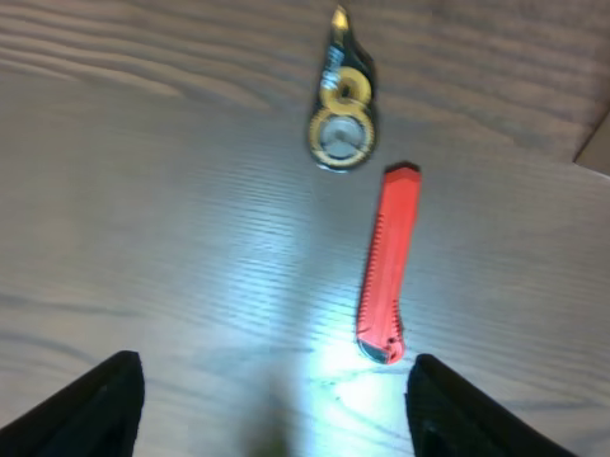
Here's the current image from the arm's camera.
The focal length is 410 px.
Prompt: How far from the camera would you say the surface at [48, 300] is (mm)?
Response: 341 mm.

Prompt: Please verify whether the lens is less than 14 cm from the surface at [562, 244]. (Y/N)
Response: N.

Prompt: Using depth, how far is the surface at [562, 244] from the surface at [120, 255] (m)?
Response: 0.325 m.

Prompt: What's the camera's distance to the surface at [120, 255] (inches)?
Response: 12.7 in.

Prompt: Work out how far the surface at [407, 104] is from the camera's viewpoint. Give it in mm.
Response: 271 mm.

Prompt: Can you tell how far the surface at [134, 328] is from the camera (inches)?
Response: 13.5 in.

